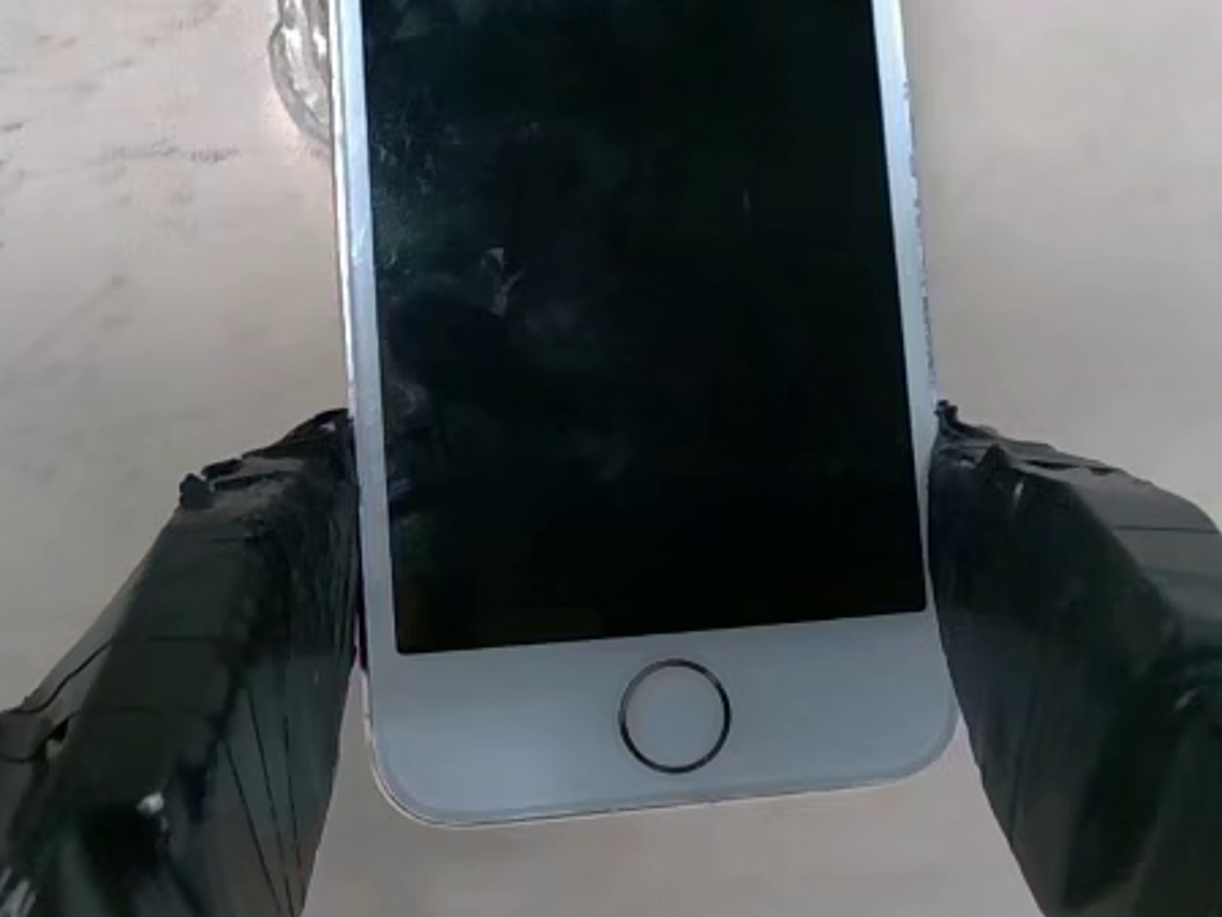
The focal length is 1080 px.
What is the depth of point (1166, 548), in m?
0.068
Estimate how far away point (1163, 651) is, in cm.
6.2
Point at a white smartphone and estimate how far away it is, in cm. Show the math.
Pixel: (640, 368)
Endpoints: (343, 280), (919, 247)
Size in the image = sqrt((919 - 343)**2 + (280 - 247)**2) = 577 px
True size ~ 5.3 cm
Depth = focal length * true size / size in the image = 1080 * 5.3 / 577 = 9.9 cm
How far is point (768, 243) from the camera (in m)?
0.099
